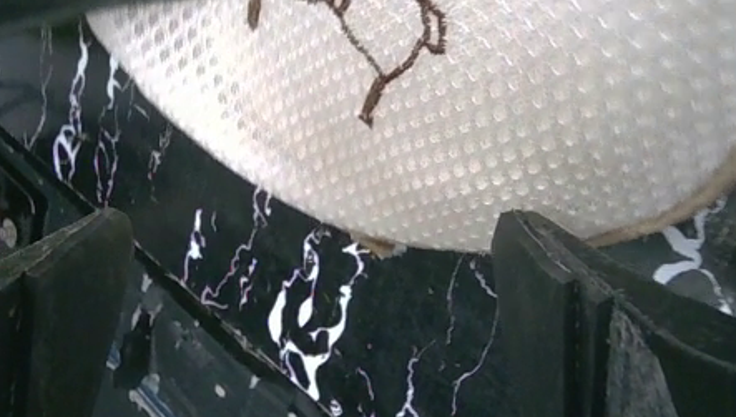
[request] Please determine how far apart the bag near 509,0 and the spot at pixel 416,260 are.
(A) 5.1 cm
(B) 9.0 cm
(C) 15.9 cm
[reply] C
[request] Would you say the bag near 509,0 sits under 5.7 cm away from the camera?
(A) No
(B) Yes
[reply] A
[request] Estimate how far from the lens the spot at pixel 374,401 is.
(A) 165.1 cm
(B) 30.1 cm
(C) 93.6 cm
(D) 53.1 cm
[reply] B
[request] What is the distance between the spot at pixel 374,401 and the spot at pixel 494,309, measured point to point?
(A) 7.3 cm
(B) 4.7 cm
[reply] A
[request] How far off is the spot at pixel 346,80 from whoever took this picture?
(A) 32.1 cm
(B) 22.7 cm
(C) 16.1 cm
(D) 45.3 cm
[reply] C
